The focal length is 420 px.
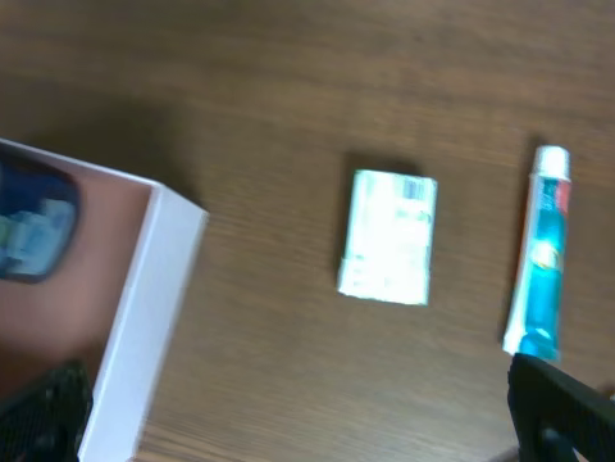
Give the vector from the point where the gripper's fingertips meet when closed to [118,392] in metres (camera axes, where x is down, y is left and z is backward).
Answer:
(0.059, 0.106, -0.142)

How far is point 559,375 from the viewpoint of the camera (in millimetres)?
84

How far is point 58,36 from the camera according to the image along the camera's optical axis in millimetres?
339

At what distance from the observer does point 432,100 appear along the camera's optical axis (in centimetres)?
32.9

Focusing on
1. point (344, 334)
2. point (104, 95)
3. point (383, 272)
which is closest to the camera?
point (383, 272)

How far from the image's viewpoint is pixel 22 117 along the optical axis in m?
0.331

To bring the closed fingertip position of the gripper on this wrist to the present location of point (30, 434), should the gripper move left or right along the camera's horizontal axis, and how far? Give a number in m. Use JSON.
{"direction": "left", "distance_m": 0.046}

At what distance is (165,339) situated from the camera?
302mm

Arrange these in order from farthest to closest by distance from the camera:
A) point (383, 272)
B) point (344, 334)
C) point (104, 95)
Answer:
point (104, 95), point (344, 334), point (383, 272)

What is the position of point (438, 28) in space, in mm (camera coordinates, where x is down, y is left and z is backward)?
(-162, -105, -337)

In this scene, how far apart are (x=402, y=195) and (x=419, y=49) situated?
0.131m

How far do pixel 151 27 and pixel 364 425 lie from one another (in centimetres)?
35.4

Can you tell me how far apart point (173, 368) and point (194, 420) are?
4.0 cm

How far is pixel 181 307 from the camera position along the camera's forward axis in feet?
1.023

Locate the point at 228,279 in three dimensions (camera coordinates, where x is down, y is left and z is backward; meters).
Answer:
(0.036, 0.060, -0.314)

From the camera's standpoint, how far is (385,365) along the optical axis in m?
0.302

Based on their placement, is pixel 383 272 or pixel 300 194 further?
pixel 300 194

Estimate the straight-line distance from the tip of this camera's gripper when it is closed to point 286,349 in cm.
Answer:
21.8

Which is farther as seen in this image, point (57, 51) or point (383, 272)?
point (57, 51)

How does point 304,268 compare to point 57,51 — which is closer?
point 304,268

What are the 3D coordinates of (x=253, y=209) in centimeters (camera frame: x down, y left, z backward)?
(-1.6, 4.2, -32.1)

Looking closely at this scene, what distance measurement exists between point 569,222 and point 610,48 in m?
0.144

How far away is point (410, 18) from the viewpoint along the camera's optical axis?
0.339 metres

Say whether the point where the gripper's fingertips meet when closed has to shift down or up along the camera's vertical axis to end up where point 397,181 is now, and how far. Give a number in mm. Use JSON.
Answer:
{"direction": "up", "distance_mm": 69}

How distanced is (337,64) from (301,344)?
22.1 cm

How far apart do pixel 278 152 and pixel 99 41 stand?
7.09 inches

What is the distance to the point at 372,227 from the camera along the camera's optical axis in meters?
0.288
